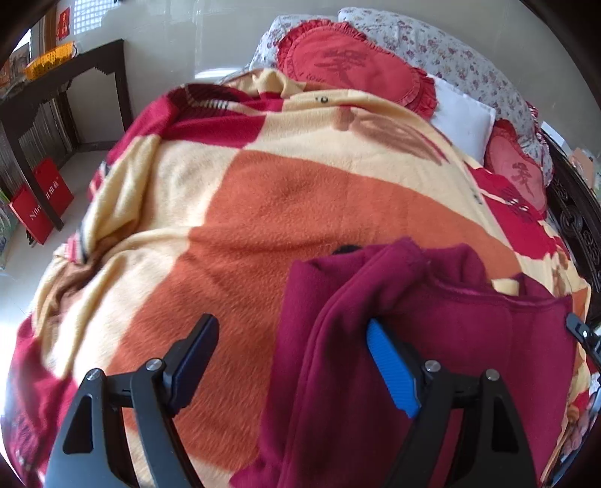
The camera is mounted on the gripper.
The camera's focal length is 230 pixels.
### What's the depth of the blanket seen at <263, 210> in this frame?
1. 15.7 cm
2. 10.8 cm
1. 15.7 cm

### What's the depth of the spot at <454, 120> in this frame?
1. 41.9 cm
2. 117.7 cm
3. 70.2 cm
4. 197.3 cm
1. 41.9 cm

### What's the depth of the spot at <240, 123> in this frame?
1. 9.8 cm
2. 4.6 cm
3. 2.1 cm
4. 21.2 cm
4. 21.2 cm

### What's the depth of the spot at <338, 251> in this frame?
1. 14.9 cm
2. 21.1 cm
1. 14.9 cm

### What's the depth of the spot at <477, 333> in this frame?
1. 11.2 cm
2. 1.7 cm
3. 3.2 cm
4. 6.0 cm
1. 11.2 cm

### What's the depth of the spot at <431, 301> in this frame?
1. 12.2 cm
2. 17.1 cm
1. 12.2 cm

